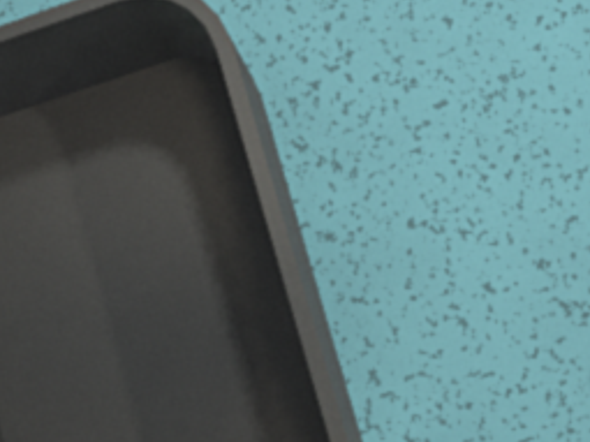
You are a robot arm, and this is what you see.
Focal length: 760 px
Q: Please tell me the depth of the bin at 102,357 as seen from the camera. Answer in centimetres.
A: 22.3 centimetres.
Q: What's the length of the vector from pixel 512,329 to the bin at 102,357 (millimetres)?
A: 118 millimetres.
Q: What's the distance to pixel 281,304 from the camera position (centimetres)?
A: 21.9 centimetres.
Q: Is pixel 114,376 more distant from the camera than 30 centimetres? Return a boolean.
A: False
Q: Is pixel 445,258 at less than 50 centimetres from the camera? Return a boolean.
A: True
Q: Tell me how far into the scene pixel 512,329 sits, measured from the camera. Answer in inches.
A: 8.5 inches.
